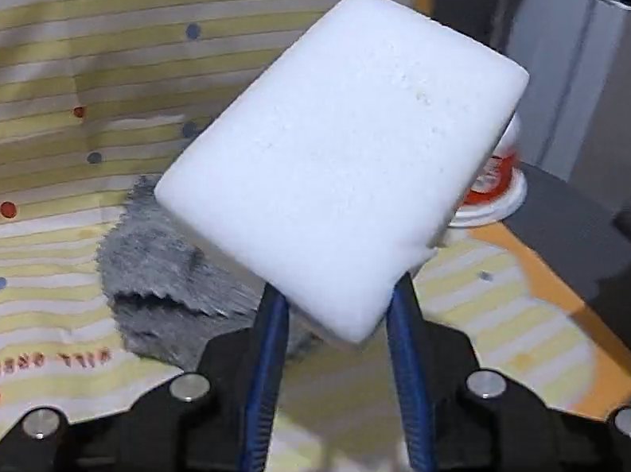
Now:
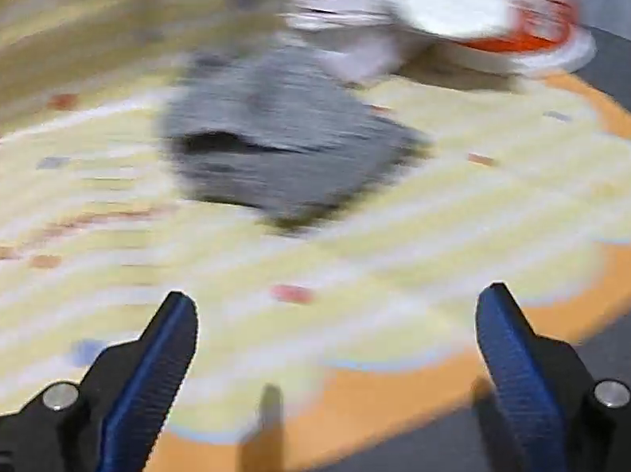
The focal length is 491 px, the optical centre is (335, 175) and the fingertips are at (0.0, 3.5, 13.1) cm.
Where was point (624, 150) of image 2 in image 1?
[543, 314]
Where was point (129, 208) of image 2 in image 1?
[70, 351]
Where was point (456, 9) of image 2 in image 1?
[393, 165]
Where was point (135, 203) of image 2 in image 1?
[76, 345]
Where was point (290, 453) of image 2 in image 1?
out of view
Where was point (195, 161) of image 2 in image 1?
[127, 320]
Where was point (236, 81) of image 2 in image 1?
[172, 234]
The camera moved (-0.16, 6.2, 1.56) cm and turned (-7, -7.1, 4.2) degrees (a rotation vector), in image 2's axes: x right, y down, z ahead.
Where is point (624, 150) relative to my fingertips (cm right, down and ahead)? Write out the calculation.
Match in image 1: (543, 314)
Lens distortion: too large to triangulate
Depth by eye ~ 27.2 cm
Right of the camera ~ 18.3 cm
Down from the camera ~ -1.6 cm
Offset = (right, down, depth) - fingertips = (18.3, -1.6, 27.2) - (0.0, 3.5, 13.1) = (18.3, -5.1, 14.1) cm
Is that point where the fingertips would close? no
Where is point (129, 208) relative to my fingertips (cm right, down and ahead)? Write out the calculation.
Match in image 1: (70, 351)
Lens distortion: too large to triangulate
Depth by eye ~ 25.3 cm
Right of the camera ~ -11.3 cm
Down from the camera ~ 1.8 cm
Offset = (right, down, depth) - fingertips = (-11.3, 1.8, 25.3) - (0.0, 3.5, 13.1) = (-11.3, -1.7, 12.2) cm
Is that point where the fingertips would close? no
